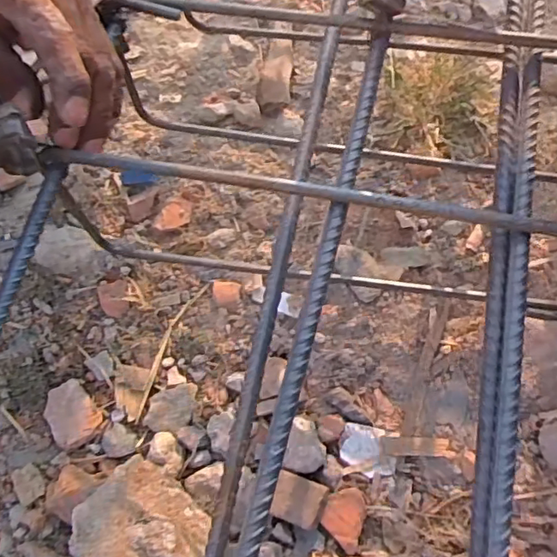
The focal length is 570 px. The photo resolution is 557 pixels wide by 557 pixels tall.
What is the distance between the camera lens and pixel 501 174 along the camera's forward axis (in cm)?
30.1

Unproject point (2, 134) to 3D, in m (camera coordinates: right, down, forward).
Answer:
(-0.137, -0.071, 0.280)

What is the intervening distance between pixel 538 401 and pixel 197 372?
253 mm

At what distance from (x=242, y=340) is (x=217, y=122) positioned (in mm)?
203

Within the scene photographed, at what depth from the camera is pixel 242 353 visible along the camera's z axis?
419 millimetres

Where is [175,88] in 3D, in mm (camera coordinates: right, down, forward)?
(-94, -174, 517)

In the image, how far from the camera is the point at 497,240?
0.288m

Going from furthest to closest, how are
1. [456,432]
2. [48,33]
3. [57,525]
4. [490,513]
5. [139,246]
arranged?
[139,246] → [456,432] → [57,525] → [48,33] → [490,513]

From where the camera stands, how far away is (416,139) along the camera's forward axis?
1.618ft

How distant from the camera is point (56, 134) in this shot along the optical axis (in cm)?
31.2

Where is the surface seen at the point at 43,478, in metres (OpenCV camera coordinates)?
(-0.155, 0.132, 0.372)

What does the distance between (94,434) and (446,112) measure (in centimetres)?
39.1

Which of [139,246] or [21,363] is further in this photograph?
[139,246]

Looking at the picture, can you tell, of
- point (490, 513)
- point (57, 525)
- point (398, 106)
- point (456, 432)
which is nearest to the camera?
point (490, 513)

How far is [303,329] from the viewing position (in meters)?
0.273

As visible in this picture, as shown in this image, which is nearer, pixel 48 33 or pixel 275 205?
pixel 48 33

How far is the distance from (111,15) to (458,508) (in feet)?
1.294

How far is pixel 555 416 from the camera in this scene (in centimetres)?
41.2

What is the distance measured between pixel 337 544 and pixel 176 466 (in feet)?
0.388

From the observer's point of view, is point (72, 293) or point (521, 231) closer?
point (521, 231)

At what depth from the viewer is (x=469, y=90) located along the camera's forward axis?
512mm

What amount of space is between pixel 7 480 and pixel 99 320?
0.405 ft

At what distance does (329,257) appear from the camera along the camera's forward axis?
284 mm
